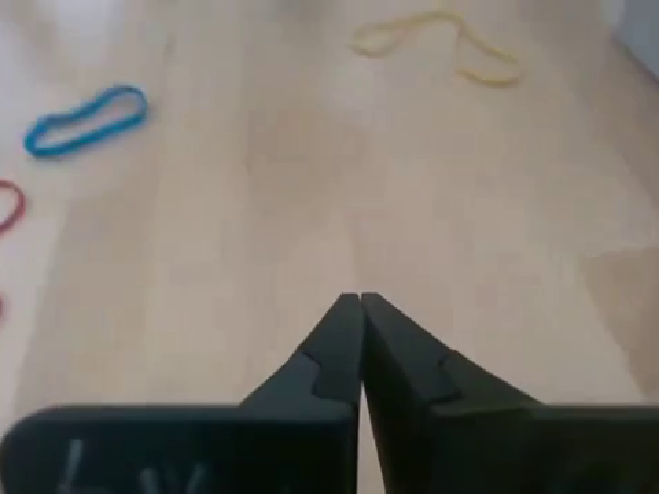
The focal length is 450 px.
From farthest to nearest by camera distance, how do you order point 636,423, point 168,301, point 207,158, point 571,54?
point 571,54 > point 207,158 > point 168,301 > point 636,423

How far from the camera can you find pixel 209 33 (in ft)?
1.028

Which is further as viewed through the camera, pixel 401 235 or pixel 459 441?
pixel 401 235

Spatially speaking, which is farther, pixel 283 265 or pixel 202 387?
pixel 283 265

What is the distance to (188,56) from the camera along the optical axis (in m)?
0.299

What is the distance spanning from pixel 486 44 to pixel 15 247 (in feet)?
0.972

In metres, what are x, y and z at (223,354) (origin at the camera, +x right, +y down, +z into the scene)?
(-0.043, 0.043, 0.176)

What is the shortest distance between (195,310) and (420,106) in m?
0.168

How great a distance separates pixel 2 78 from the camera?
0.297m

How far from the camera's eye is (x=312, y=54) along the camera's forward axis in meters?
0.292

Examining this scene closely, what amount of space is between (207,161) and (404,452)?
200 millimetres

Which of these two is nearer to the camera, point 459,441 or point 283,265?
point 459,441

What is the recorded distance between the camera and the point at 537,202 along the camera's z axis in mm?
212

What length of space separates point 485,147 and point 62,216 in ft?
0.726

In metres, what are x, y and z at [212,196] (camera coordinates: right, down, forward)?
(-0.060, -0.026, 0.225)

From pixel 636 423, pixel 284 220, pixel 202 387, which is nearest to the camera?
pixel 636 423

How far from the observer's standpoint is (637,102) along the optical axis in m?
0.248

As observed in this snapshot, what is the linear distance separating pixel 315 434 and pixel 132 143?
25.6 cm

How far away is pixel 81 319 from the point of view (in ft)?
0.617

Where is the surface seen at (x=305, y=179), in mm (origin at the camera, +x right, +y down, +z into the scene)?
(-13, -35, 229)

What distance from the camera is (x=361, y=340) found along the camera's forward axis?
0.257 feet

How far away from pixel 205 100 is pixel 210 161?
5.4 cm

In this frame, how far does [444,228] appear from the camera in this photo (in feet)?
0.678
